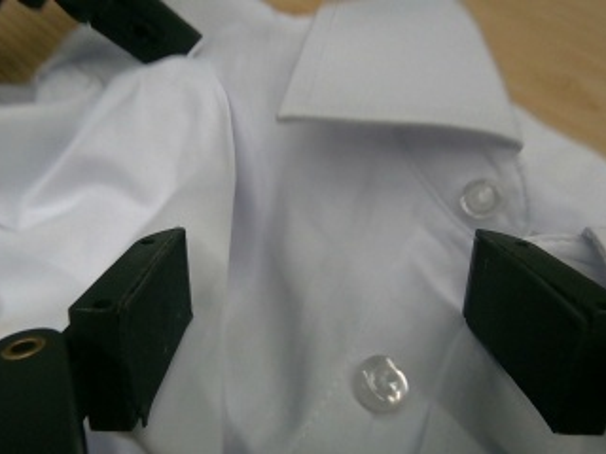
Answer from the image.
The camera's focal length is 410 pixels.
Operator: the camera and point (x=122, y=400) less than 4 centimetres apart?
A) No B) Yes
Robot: A
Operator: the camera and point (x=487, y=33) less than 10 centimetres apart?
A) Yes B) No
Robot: B
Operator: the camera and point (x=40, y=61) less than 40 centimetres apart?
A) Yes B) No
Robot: A
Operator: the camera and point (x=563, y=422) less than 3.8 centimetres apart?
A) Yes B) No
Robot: B
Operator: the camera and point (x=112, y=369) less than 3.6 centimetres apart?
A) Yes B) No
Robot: B
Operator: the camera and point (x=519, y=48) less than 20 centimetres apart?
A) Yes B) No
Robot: B
